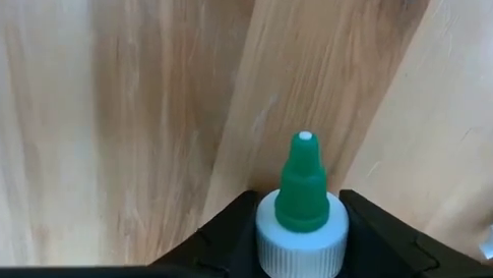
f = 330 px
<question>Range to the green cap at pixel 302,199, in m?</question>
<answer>~0.084 m</answer>
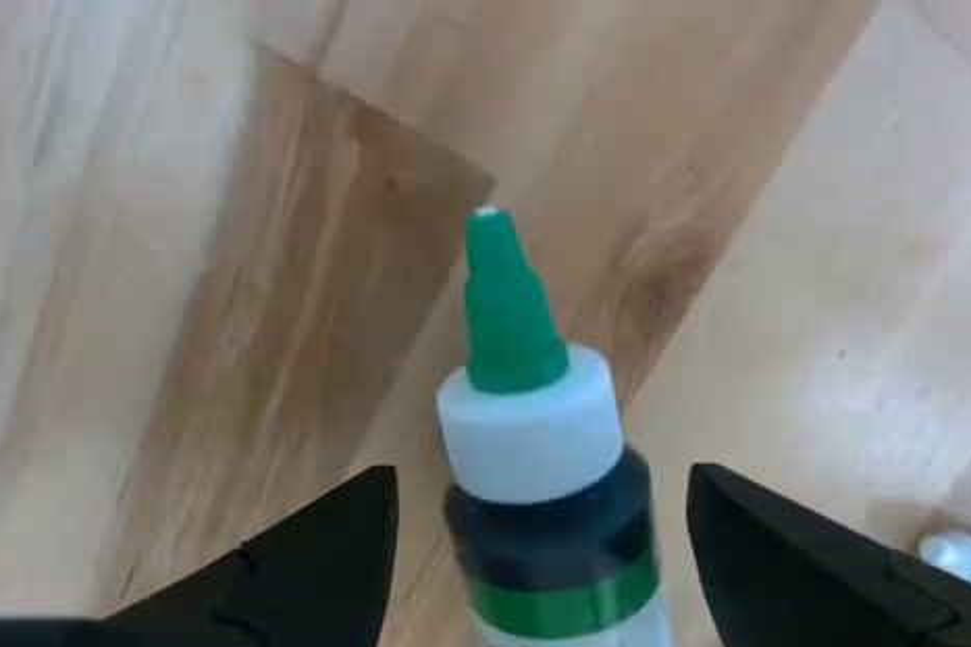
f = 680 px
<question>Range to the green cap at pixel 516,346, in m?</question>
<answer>~0.097 m</answer>
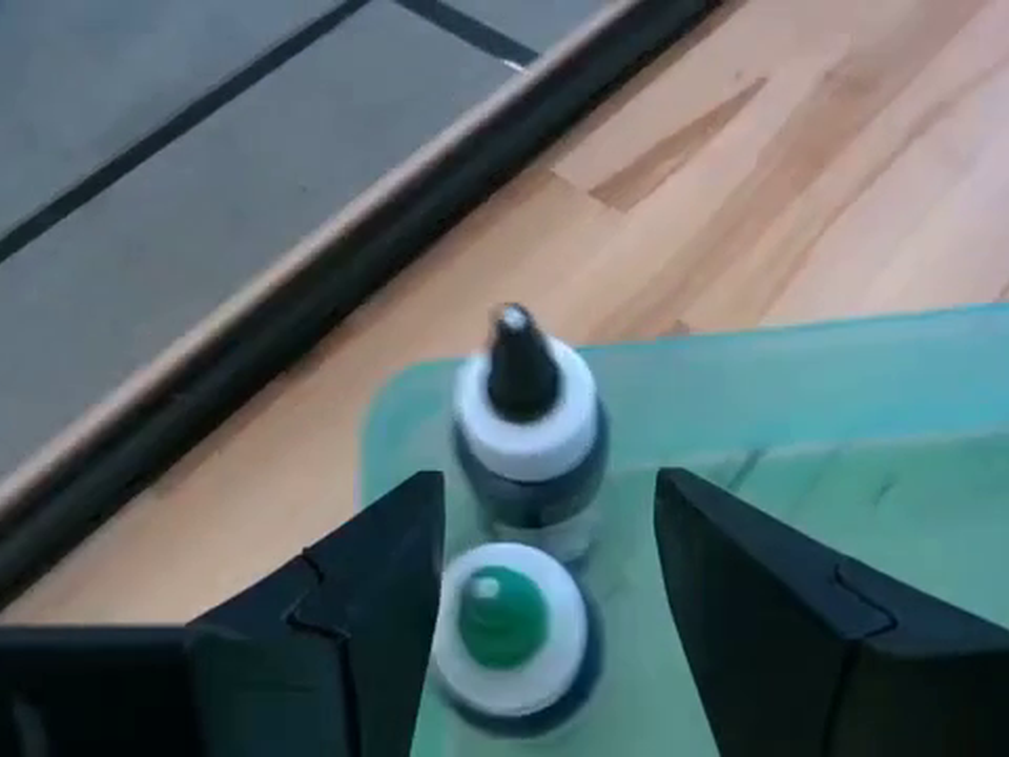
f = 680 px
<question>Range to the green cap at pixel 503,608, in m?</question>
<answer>~0.104 m</answer>
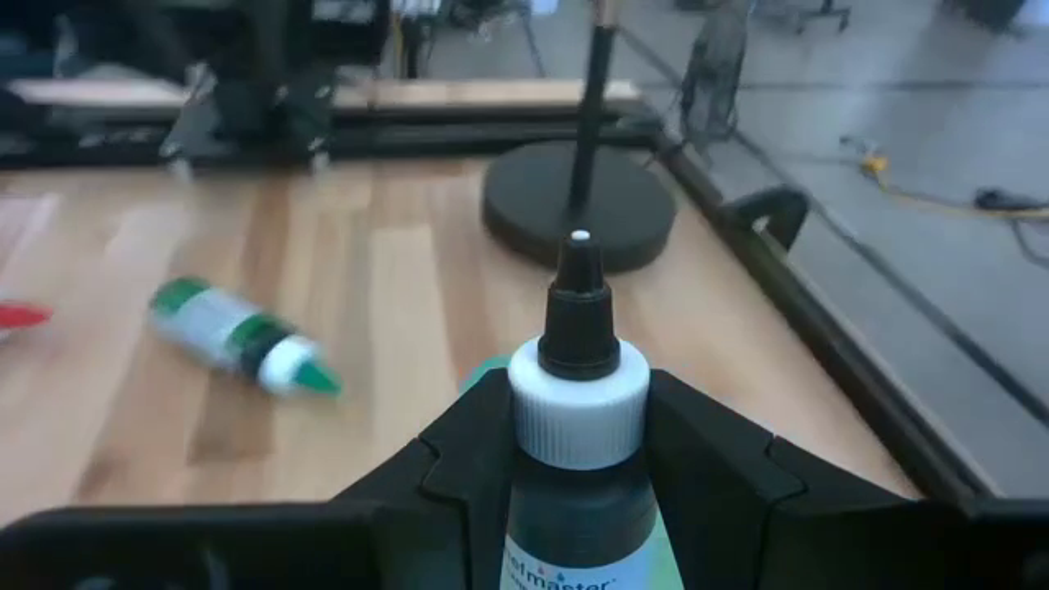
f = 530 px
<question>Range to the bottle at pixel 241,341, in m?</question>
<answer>~0.271 m</answer>
